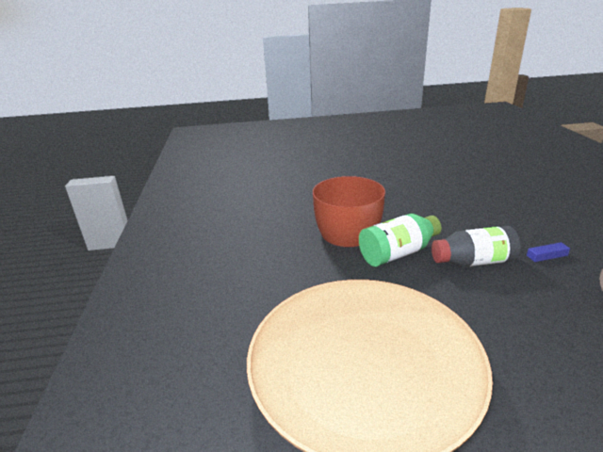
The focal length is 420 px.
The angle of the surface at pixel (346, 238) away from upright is 15°.
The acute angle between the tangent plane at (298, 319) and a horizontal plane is 24°.
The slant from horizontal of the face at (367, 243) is 90°.
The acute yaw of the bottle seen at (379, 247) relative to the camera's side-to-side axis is 28°.
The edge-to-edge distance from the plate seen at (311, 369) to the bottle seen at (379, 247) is 0.054 m.
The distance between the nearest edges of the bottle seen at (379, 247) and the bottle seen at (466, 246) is 0.010 m.
